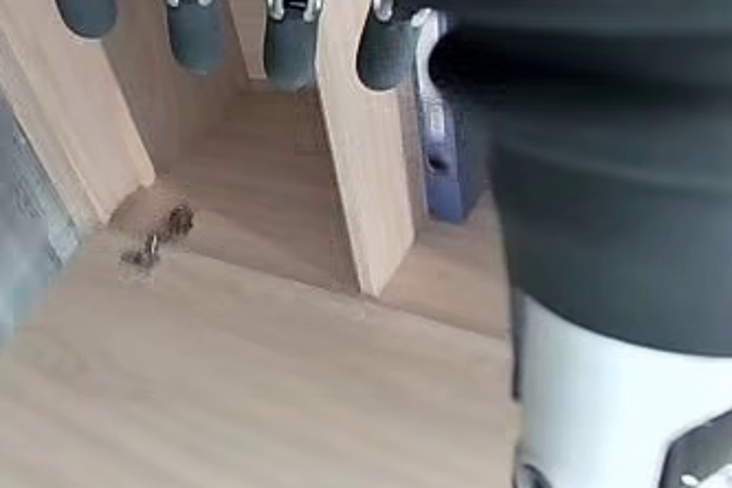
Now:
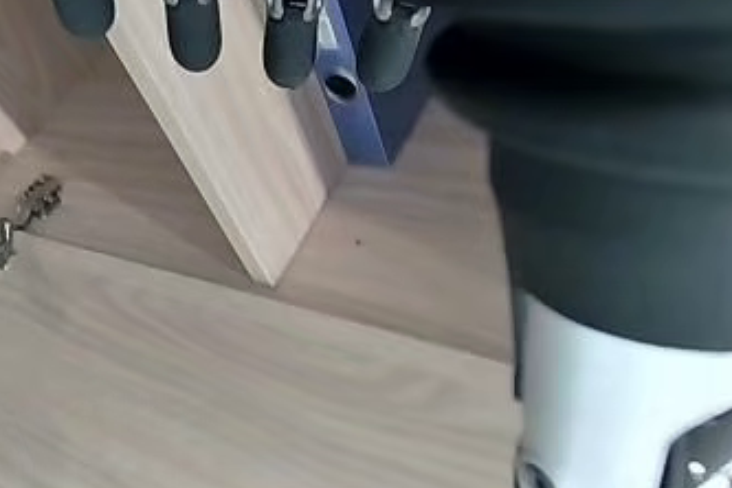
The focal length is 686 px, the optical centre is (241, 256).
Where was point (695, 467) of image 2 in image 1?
on the gripper
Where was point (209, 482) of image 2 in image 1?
[333, 424]
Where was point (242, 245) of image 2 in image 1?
[366, 262]
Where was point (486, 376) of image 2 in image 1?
hidden
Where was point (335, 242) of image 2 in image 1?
[422, 273]
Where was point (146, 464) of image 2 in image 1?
[282, 412]
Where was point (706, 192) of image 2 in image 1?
on the gripper
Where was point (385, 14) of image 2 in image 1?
on the gripper
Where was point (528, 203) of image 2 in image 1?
on the gripper
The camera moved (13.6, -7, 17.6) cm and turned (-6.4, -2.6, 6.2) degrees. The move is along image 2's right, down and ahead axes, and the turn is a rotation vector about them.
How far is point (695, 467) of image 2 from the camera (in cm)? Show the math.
In image 1: it moves with the camera, so can't triangulate
Estimated depth ≈ 7.1 cm
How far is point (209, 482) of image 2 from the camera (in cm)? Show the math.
In image 1: (333, 424)
Lens distortion: small
With the camera's turn undone = (333, 424) rotated by (6.4, 2.6, -6.2) degrees = (376, 333)
Disparity in x = 376 − 209 = 167 px
Pixels from centre = 376 − 241 = 135 px
Depth = (focal length × move right − pixels from centre × move ahead) ÷ disparity = (686 × 13.6 − 135 × 17.6) ÷ 167 = (9329.6 − 2376) ÷ 167 = 6953.6 ÷ 167 = 41.6 cm
